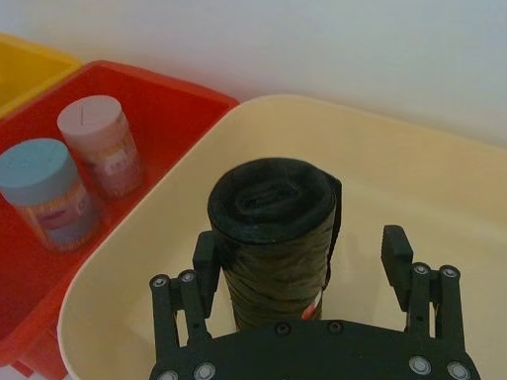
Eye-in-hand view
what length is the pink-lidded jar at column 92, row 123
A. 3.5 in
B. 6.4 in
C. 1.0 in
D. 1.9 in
A.
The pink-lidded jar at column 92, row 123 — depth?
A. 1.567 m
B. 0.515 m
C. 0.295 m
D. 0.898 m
C.
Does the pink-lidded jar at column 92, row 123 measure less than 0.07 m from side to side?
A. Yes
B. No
A.
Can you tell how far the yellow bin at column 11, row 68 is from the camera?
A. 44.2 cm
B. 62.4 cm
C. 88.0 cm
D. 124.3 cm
A.
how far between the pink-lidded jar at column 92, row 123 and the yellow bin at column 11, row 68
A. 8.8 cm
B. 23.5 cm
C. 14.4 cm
B.
